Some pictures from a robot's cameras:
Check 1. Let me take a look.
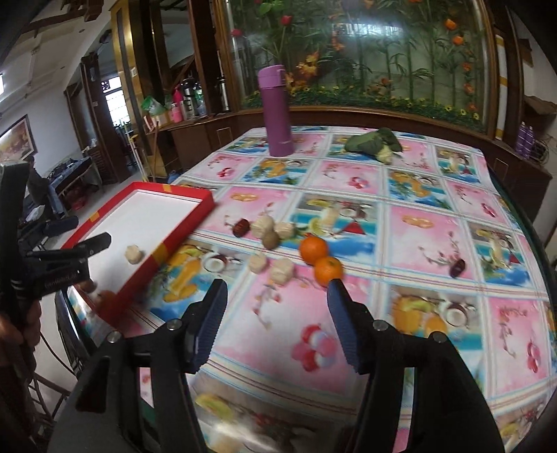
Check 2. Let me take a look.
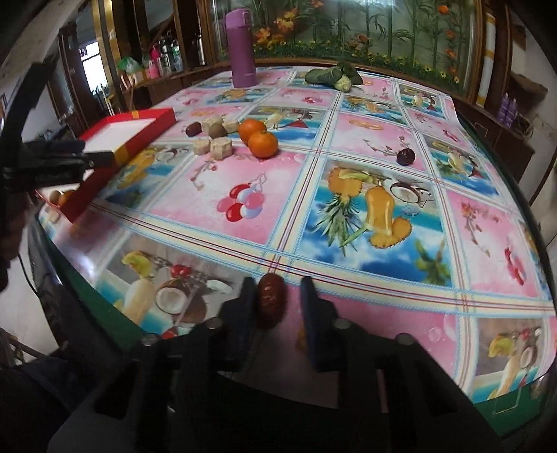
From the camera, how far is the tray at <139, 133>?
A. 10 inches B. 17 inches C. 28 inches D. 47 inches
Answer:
A
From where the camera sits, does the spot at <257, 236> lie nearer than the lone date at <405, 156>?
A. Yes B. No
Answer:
A
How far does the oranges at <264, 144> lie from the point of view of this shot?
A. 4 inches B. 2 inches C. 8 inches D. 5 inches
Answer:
C
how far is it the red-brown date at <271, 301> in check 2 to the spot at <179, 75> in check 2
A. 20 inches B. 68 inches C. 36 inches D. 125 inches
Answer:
B
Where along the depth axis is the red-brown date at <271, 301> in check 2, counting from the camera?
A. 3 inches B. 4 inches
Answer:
B
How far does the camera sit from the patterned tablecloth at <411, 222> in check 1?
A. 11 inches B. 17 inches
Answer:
A
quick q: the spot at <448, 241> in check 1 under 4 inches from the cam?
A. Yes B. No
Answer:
B
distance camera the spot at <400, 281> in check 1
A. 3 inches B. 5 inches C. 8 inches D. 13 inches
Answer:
C
